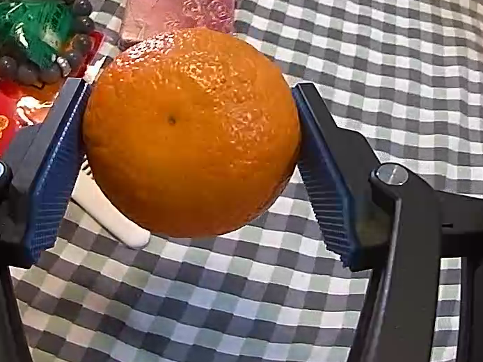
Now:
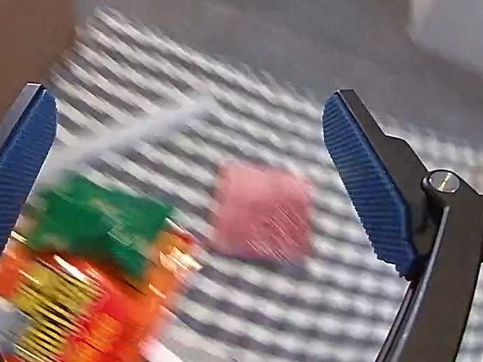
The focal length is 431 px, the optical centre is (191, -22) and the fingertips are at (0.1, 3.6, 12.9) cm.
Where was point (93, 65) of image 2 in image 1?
out of view
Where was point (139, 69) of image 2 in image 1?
out of view
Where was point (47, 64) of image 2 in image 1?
out of view
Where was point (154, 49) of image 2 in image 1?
out of view
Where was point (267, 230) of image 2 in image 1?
[185, 19]
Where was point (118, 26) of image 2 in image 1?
out of view
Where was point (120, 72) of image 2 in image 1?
out of view
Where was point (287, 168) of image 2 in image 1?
out of view
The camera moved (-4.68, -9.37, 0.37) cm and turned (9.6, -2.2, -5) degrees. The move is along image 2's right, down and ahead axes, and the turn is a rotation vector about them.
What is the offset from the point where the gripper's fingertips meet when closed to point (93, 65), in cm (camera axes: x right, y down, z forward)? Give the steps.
In image 1: out of view, so can't triangulate
Estimated depth ≈ 32.5 cm
Right of the camera ≈ -7.6 cm
Down from the camera ≈ 6.8 cm
From the fingertips = (right, down, depth) - fingertips = (-7.6, 6.8, 32.5) - (0.1, 3.6, 12.9) = (-7.7, 3.2, 19.6) cm
Between the fingers? no
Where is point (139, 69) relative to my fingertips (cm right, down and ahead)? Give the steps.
In image 1: out of view, so can't triangulate
Estimated depth ≈ 33.1 cm
Right of the camera ≈ -4.1 cm
Down from the camera ≈ 7.2 cm
From the fingertips = (right, down, depth) - fingertips = (-4.1, 7.2, 33.1) - (0.1, 3.6, 12.9) = (-4.2, 3.6, 20.2) cm
Between the fingers? no
